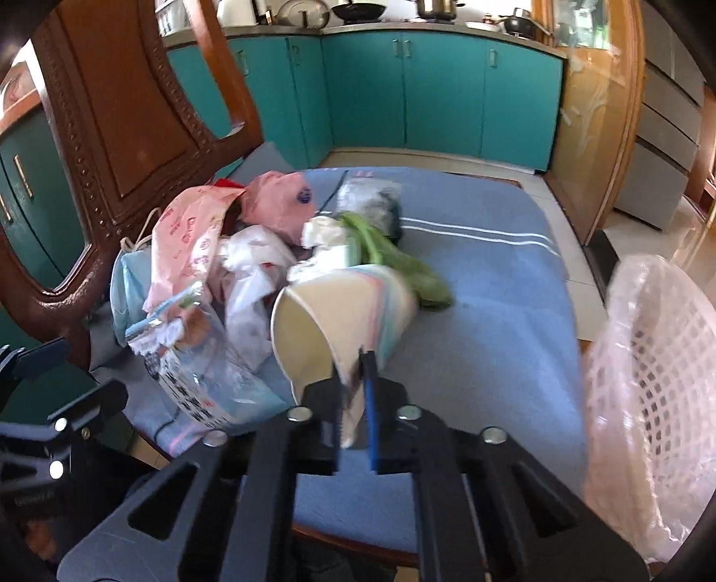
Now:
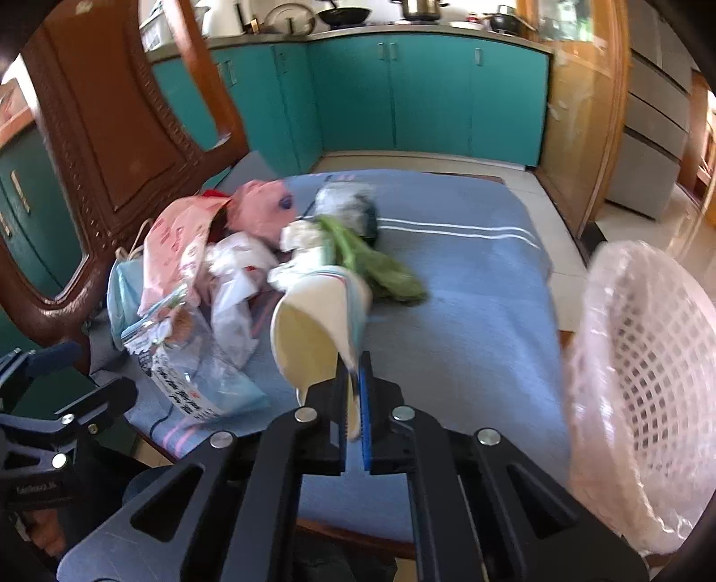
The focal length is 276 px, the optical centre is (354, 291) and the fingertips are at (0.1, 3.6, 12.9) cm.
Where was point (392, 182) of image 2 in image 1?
[413, 181]
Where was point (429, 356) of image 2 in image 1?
[454, 363]
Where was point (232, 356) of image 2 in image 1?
[247, 360]
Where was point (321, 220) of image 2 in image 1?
[345, 217]
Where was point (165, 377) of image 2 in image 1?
[174, 382]
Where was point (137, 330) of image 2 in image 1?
[143, 329]
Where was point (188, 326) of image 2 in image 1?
[202, 328]
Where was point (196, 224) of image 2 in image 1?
[208, 215]
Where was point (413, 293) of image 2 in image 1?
[439, 297]
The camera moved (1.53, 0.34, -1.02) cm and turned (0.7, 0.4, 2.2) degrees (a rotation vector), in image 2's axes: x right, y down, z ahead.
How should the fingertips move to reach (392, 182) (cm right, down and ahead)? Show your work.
In image 1: (413, 181)
Lens distortion: small
With the camera's turn undone = (413, 181) rotated by (-0.7, -0.4, -2.2) degrees = (407, 183)
Disparity in x = 407 - 392 = 15 px
Pixels from centre = 407 - 354 = 53 px
Depth = (focal length × move right - pixels from centre × move ahead) / disparity = (276 × 1.53 - 53 × (-1.02)) / 15 = (422.28 - (-54.06)) / 15 = 476.34 / 15 = 31.8 cm
Right of the camera ≈ 4.6 cm
Down from the camera ≈ -13.2 cm
From the fingertips = (right, down, depth) - fingertips = (4.6, -13.2, 31.8) - (0.1, 3.6, 12.9) = (4.5, -16.8, 18.9) cm
Between the fingers? no
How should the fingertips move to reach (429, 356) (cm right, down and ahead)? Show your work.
In image 1: (454, 363)
Lens distortion: too large to triangulate
Estimated depth ≈ 17.3 cm
Right of the camera ≈ 4.9 cm
Down from the camera ≈ 4.3 cm
From the fingertips = (right, down, depth) - fingertips = (4.9, 4.3, 17.3) - (0.1, 3.6, 12.9) = (4.8, 0.7, 4.4) cm
Between the fingers? no
